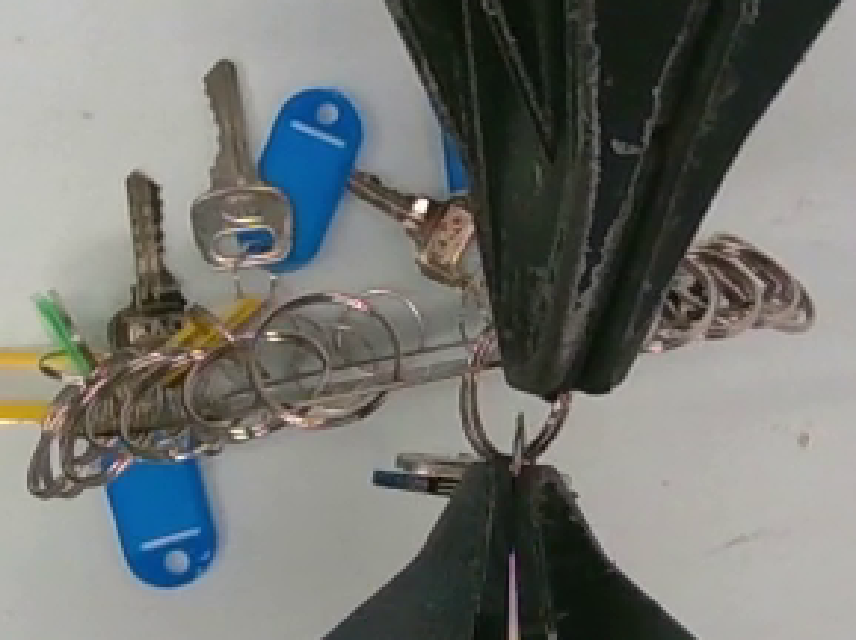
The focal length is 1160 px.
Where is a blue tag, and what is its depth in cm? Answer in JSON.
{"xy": [158, 502], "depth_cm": 28.4}
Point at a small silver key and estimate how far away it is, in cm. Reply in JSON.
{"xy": [244, 214], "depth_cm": 29.2}
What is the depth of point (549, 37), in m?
0.12
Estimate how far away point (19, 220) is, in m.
0.28
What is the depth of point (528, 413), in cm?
32.1
